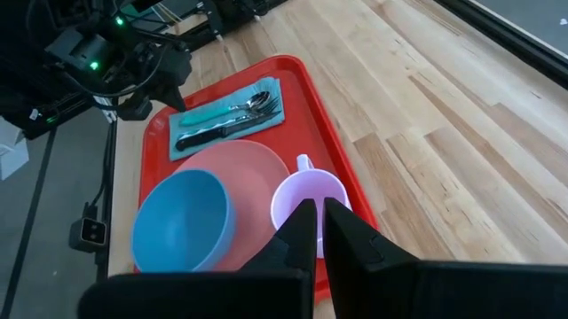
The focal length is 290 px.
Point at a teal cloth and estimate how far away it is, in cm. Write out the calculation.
Position in the image: (269, 83)
Endpoints: (169, 137), (281, 97)
Size in pixels = √((281 - 169)² + (137 - 97)²) = 119 px
True size ≈ 23.8 cm
Distance = focal length · true size / size in pixels = 290 · 23.8 / 119 = 58.0 cm
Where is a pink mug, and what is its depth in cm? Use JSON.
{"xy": [312, 182], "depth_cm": 34.5}
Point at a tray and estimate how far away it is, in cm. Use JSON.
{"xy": [306, 136], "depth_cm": 47.3}
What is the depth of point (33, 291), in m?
1.571
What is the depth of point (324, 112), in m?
0.466
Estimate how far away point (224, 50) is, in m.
0.689
